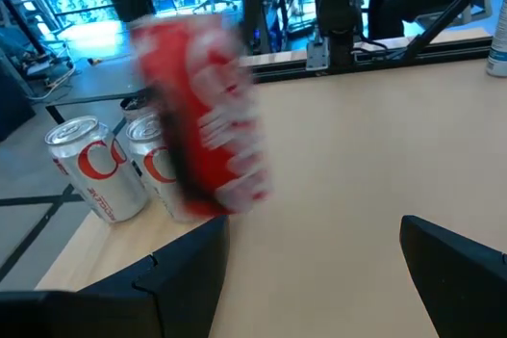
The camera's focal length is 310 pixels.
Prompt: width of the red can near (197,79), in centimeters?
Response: 5.9 centimeters

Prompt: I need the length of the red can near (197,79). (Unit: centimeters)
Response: 12.9 centimeters

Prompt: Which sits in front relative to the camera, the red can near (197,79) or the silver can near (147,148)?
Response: the red can

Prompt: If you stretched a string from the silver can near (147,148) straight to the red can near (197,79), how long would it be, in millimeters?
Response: 152 millimeters

